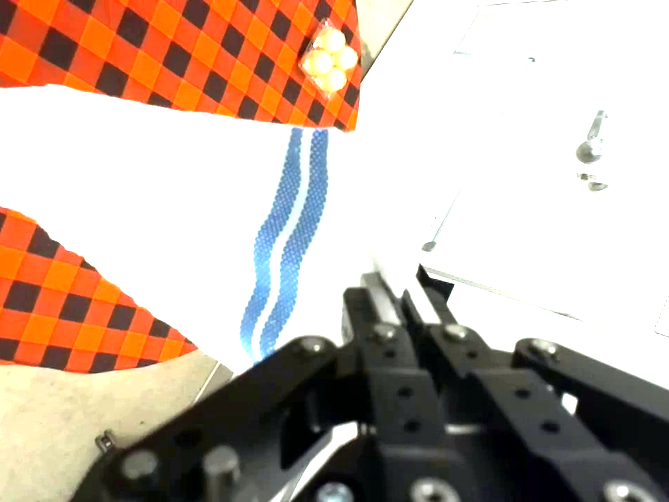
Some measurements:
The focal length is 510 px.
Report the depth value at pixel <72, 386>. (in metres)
1.54
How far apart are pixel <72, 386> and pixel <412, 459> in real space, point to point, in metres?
1.73
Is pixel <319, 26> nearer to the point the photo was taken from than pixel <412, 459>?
No
